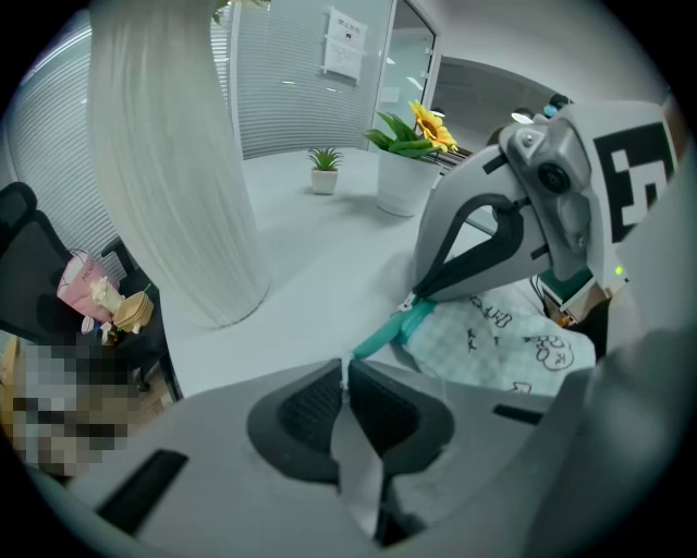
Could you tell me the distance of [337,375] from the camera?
98mm

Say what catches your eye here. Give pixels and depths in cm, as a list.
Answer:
- table (316, 255): 17.6 cm
- teal zip strip (380, 337): 10.6 cm

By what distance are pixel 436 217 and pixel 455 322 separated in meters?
0.074

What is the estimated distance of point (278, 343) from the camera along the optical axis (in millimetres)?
110

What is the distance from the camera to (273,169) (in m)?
0.420

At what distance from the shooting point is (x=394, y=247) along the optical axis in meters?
0.203

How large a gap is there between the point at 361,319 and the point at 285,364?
0.066m

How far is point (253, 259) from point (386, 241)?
16.0 centimetres

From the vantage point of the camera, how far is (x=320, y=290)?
0.478ft

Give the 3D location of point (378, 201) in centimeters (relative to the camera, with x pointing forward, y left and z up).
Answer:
(27.7, -5.6, 14.1)

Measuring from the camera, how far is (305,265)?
16.5 centimetres

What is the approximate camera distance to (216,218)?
71mm

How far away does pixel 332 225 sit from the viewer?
0.222 metres

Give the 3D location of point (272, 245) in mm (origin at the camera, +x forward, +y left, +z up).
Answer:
(180, 87, 39)

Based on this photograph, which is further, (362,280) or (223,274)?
(362,280)

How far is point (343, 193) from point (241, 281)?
281 millimetres

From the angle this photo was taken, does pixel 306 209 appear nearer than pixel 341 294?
No

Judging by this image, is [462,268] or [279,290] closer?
[462,268]
